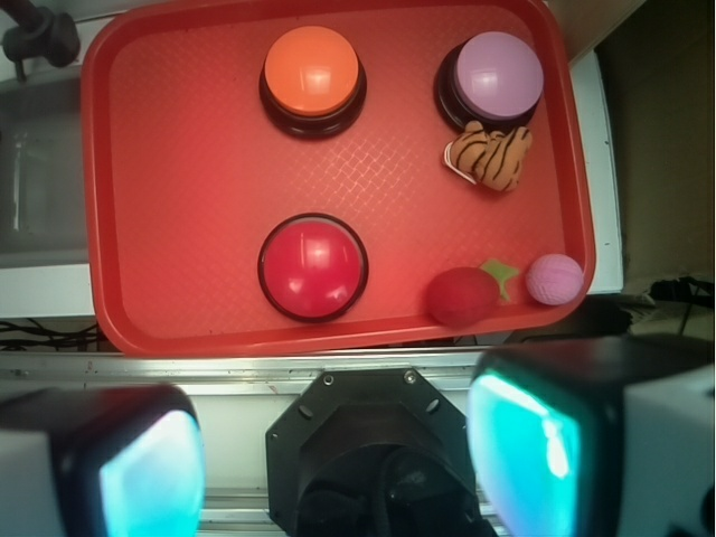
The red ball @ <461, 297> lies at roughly 27.2 centimetres from the camera.
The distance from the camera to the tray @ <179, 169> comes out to 31.0 centimetres.
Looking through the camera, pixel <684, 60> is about 24.1 centimetres away.
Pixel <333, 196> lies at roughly 31.1 centimetres from the camera.
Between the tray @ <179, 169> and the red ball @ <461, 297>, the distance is 25.3 centimetres.
